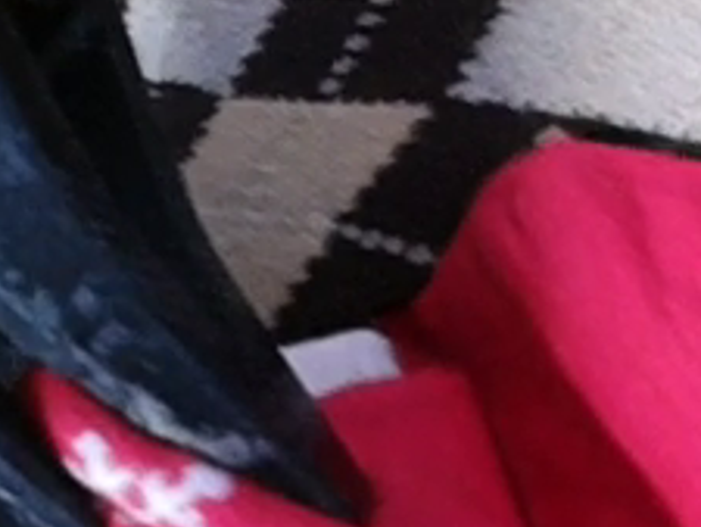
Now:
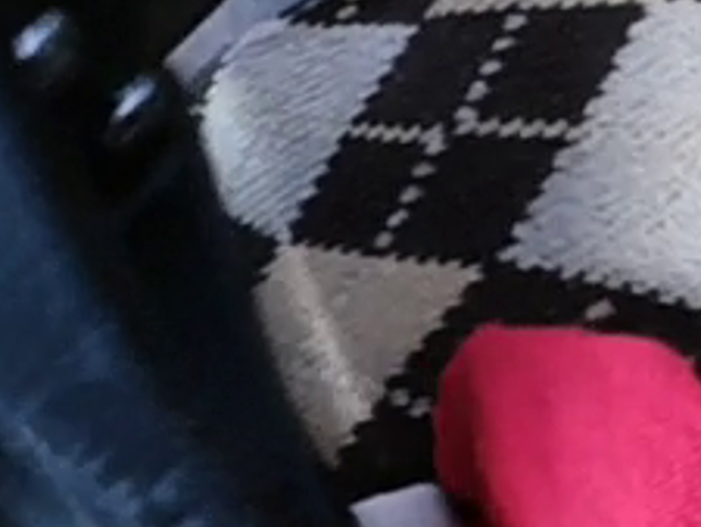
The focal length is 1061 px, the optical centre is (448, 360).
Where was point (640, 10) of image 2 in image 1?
out of view
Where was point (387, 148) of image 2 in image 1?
[330, 1]
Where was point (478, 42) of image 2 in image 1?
out of view
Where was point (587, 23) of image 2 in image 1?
out of view
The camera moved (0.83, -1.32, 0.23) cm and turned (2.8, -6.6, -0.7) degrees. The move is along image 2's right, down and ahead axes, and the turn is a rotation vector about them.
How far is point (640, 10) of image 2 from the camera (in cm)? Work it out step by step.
Match in image 1: out of view, so can't triangulate
Depth by eye ~ 11.2 cm
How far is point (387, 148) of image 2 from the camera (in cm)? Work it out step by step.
Match in image 1: (330, 1)
Lens distortion: too large to triangulate
Depth by eye ~ 13.3 cm
